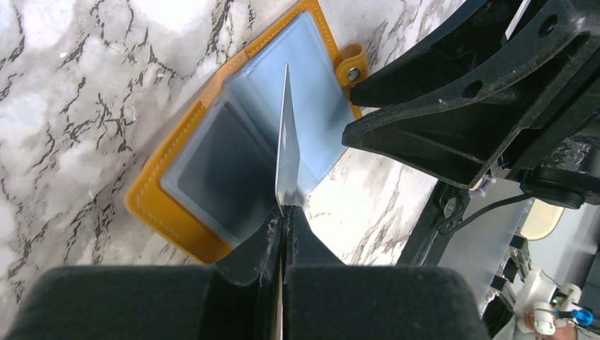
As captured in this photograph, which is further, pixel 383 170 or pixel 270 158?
pixel 383 170

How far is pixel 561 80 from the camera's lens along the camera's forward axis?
11.4cm

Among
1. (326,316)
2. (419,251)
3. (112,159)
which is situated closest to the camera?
(326,316)

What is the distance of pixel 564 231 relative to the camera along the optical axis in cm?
183.5

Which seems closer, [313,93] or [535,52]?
[535,52]

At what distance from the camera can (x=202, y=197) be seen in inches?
5.21

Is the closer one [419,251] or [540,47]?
[540,47]

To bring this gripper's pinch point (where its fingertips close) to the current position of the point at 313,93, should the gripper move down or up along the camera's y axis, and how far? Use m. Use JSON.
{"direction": "up", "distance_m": 0.068}

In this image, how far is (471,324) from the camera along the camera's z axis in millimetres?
30

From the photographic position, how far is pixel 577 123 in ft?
0.432

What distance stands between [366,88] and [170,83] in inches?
4.80

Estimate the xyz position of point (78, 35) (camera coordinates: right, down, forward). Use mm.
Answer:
(-86, -53, 116)

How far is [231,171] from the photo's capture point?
147mm

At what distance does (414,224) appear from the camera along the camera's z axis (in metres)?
0.359

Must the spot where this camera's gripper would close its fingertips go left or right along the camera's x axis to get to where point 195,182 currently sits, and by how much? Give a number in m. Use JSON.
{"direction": "left", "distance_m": 0.038}

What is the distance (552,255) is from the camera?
1.799 meters

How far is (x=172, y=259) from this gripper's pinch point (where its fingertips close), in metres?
0.072

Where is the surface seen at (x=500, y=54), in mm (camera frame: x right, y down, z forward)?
(82, -50, 126)

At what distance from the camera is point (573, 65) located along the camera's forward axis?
109 millimetres

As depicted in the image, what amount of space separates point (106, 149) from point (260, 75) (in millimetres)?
80

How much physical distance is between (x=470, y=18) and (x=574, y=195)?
10.24 inches

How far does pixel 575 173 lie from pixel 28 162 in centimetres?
42.1

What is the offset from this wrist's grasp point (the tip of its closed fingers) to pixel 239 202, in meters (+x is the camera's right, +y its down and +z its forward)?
(-0.024, -0.004, 0.003)

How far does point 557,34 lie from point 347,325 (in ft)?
0.419

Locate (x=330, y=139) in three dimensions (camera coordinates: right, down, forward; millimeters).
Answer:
(19, -23, 212)

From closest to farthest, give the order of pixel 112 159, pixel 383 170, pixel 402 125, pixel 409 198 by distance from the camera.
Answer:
pixel 112 159 < pixel 402 125 < pixel 383 170 < pixel 409 198

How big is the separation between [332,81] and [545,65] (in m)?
0.112
